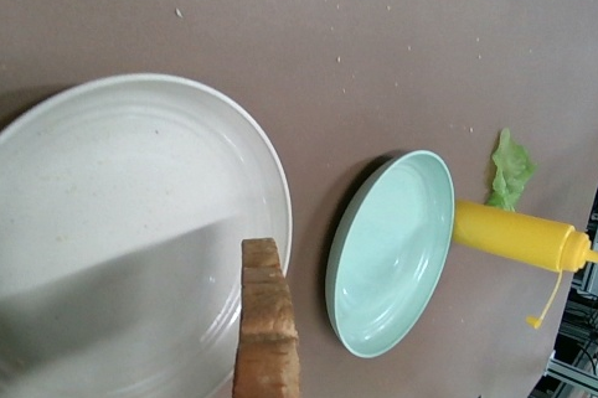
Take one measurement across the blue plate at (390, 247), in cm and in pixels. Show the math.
Real size ≈ 19.7 cm
Edges: (354, 354), (422, 152)
Size in the image = √((422 − 354)² + (354 − 152)²) = 213 px
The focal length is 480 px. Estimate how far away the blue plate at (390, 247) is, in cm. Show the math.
Depth = focal length × real size / size in the image = 480 × 19.7 / 213 = 44.4 cm
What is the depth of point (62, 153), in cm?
21.2
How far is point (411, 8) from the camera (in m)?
0.399
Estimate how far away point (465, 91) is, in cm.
51.5
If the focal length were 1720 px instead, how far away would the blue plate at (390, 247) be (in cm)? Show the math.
Depth = focal length × real size / size in the image = 1720 × 19.7 / 213 = 159.1 cm
